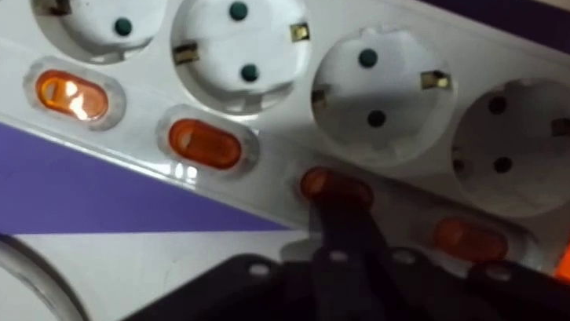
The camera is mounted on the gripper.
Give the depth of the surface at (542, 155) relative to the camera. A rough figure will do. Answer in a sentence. The distance between the lens and the surface at (542, 155) is 0.18 metres.
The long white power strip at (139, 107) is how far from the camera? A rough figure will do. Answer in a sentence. The distance from the camera to the long white power strip at (139, 107) is 0.17 metres.
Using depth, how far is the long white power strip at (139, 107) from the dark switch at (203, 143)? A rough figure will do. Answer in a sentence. The distance from the long white power strip at (139, 107) to the dark switch at (203, 143) is 0.02 metres.
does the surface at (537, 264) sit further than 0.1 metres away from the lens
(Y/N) Y
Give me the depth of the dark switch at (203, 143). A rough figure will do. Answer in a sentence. The dark switch at (203, 143) lies at roughly 0.17 metres from the camera.
